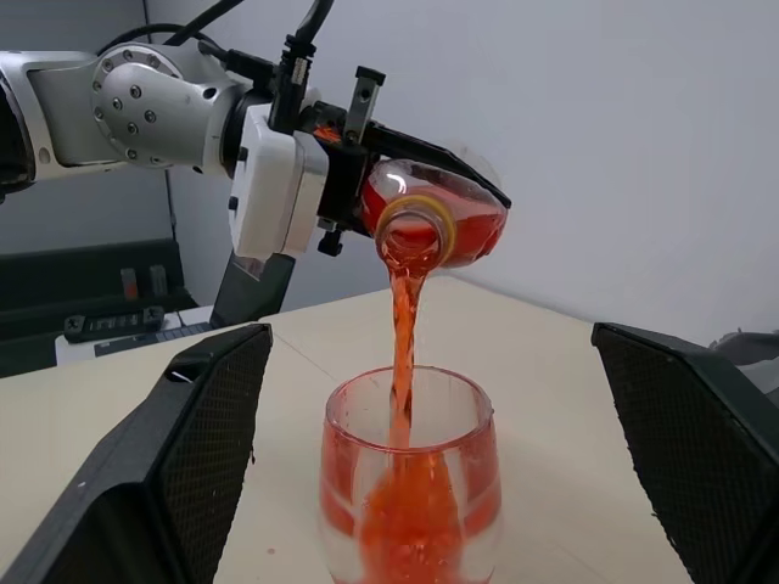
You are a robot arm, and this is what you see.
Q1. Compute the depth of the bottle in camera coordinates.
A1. 19.9 cm

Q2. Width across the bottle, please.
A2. 6.4 cm

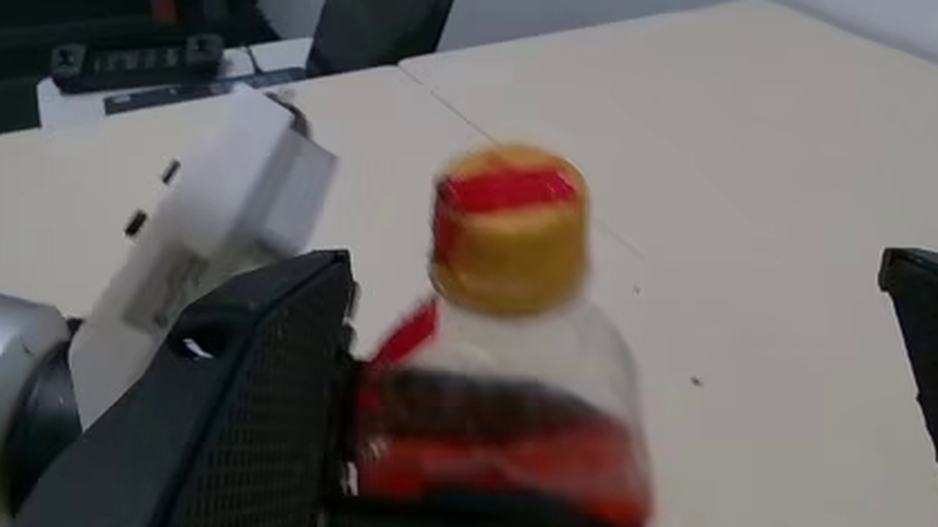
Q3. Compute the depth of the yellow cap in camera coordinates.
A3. 16.0 cm

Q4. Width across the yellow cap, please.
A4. 2.8 cm

